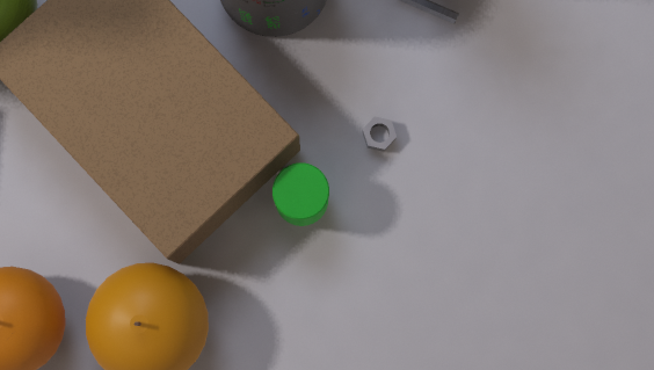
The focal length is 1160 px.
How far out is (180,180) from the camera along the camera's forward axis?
26.60 inches

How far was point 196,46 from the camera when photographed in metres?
0.685

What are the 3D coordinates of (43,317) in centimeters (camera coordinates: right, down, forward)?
(-16.6, 7.7, 67.7)

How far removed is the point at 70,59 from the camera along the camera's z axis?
0.683 meters

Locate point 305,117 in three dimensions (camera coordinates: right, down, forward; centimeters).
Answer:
(-1.4, -4.3, 74.5)

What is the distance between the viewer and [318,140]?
743 millimetres

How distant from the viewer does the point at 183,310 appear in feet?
2.203

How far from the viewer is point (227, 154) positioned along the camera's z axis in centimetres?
67.8

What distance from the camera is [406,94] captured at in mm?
748

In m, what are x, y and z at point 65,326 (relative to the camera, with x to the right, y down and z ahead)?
(-0.164, 0.089, 0.728)

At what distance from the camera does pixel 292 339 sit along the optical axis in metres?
0.728

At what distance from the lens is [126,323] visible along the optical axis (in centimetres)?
66.2
